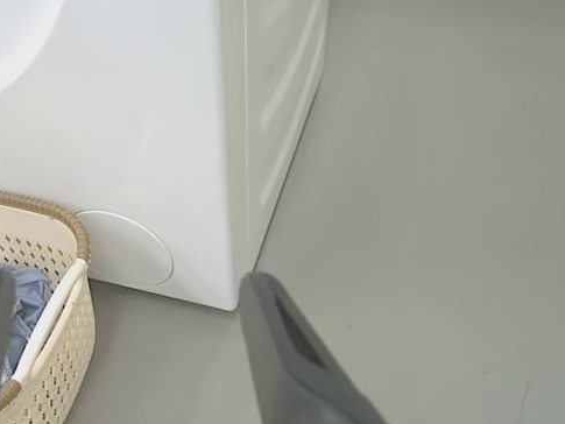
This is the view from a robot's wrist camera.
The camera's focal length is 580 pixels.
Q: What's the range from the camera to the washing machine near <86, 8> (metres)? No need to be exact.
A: around 0.32 metres
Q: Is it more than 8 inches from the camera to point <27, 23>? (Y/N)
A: Y
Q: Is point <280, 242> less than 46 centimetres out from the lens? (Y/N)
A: N
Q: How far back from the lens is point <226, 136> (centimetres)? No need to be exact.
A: around 38 centimetres
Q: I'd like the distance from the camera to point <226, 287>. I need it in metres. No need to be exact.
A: around 0.49 metres
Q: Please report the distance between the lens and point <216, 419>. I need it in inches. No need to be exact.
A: around 19 inches
